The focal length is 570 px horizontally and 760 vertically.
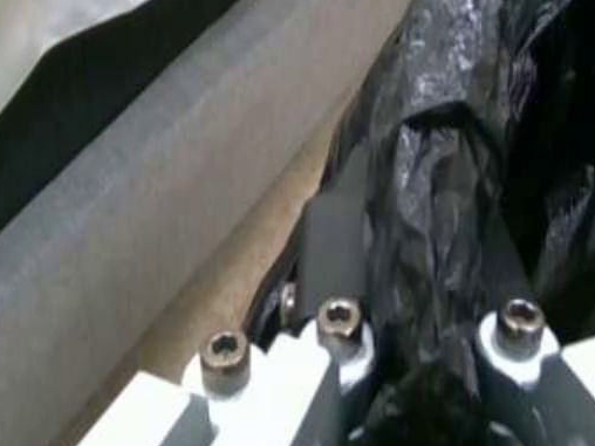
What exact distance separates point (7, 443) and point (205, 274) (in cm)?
21.0

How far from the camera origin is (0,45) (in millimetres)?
239

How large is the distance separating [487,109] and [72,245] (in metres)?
0.33

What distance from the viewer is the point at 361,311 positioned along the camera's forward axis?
98 millimetres

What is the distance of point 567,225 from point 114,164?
0.30 meters

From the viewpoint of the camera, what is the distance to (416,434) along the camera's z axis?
0.308 feet

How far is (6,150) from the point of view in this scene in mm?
328

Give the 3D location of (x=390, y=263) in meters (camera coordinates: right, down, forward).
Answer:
(0.017, 0.005, 0.100)

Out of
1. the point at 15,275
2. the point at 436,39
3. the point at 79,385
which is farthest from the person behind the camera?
the point at 79,385

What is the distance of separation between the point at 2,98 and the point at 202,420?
0.696 ft

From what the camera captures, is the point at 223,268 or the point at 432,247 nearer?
the point at 432,247

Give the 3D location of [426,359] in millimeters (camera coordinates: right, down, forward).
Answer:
(21, 16, 92)

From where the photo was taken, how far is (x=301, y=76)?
22.82 inches

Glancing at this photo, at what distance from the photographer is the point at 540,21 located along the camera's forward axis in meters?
0.15

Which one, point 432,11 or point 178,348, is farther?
point 178,348

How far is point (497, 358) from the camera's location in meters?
0.09

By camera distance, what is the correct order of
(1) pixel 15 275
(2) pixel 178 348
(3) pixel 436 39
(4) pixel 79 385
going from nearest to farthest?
(3) pixel 436 39 < (1) pixel 15 275 < (4) pixel 79 385 < (2) pixel 178 348

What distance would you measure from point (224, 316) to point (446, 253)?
469mm

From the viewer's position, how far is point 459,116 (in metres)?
0.11

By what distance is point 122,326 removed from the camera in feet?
1.57

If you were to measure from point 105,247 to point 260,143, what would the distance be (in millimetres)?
192

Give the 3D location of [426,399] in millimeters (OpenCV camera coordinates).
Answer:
(21, 21, 91)

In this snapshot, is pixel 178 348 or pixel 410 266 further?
pixel 178 348
